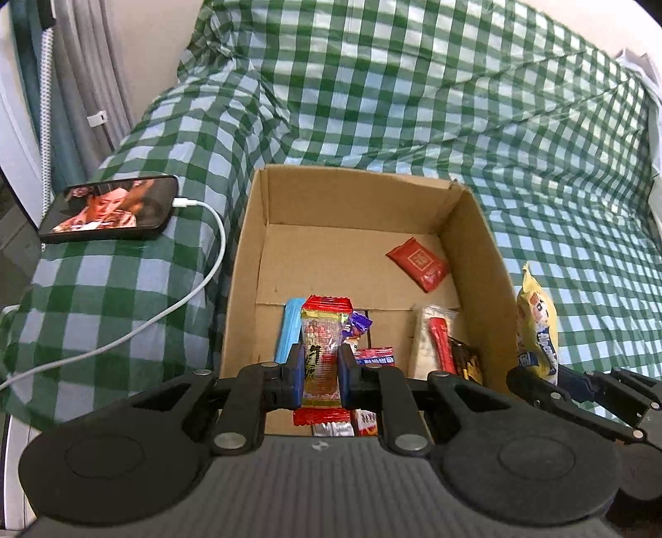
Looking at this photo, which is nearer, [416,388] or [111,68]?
[416,388]

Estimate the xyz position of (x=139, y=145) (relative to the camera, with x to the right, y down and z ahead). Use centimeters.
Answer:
(-23.0, -16.4, 31.3)

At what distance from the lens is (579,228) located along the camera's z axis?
537 millimetres

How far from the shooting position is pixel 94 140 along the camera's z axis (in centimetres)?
53.2

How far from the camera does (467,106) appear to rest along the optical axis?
1.695 feet

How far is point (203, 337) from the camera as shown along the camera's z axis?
277 millimetres

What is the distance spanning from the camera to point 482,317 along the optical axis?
32.8cm

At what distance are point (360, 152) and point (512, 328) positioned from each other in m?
0.440

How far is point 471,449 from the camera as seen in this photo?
0.052 metres

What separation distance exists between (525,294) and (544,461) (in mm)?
127

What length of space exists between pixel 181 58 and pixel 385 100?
1.582 feet

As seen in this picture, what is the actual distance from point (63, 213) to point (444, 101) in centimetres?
66.4

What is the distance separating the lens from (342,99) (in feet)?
1.786

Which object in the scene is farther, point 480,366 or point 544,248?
point 544,248

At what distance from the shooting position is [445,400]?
0.249 ft

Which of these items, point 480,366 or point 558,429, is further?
point 480,366

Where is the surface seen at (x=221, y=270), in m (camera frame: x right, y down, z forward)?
(-0.111, -0.006, 0.328)

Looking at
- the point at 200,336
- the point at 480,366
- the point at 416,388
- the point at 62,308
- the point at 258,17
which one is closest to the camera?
the point at 416,388

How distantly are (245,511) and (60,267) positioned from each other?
0.283 metres

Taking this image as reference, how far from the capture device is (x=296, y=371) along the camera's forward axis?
107 mm

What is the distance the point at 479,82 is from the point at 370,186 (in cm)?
41.2

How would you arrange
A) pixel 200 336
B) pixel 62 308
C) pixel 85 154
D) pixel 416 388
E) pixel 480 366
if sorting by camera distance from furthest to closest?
1. pixel 85 154
2. pixel 480 366
3. pixel 200 336
4. pixel 62 308
5. pixel 416 388

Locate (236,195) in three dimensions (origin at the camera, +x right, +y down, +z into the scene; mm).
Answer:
(-111, -104, 378)
